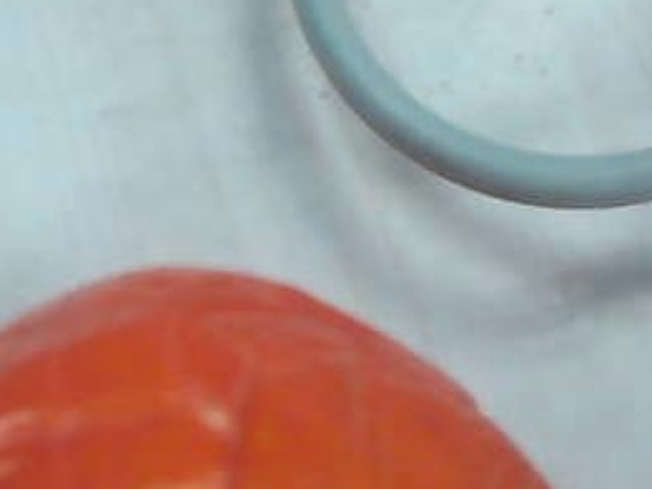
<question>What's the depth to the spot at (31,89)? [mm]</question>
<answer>roughly 156 mm</answer>
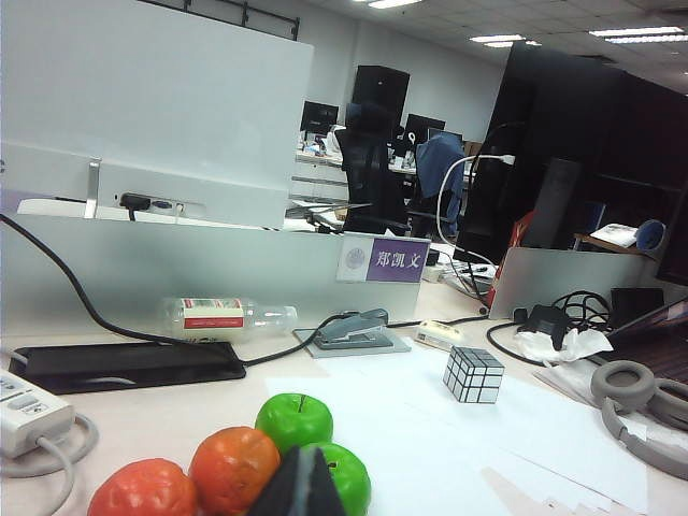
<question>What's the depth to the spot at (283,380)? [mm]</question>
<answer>roughly 654 mm</answer>
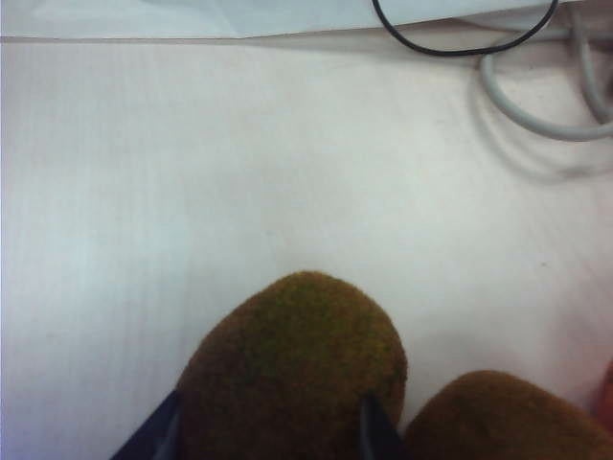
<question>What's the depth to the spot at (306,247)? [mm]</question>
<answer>roughly 178 mm</answer>
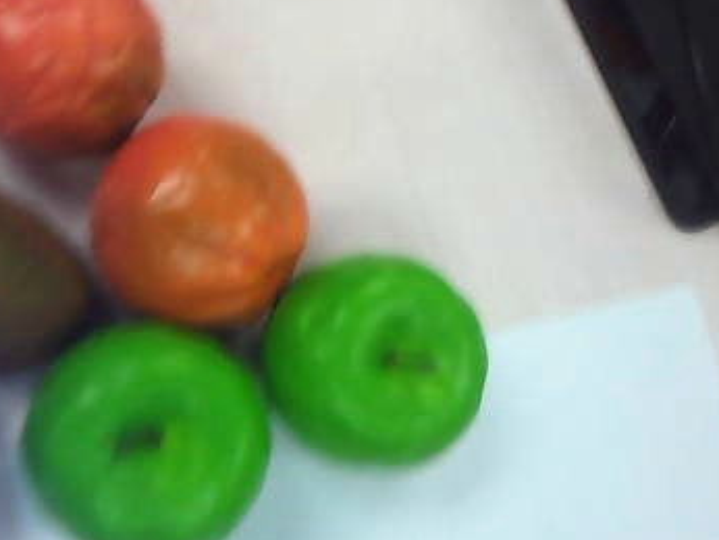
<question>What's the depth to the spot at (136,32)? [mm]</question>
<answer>roughly 311 mm</answer>
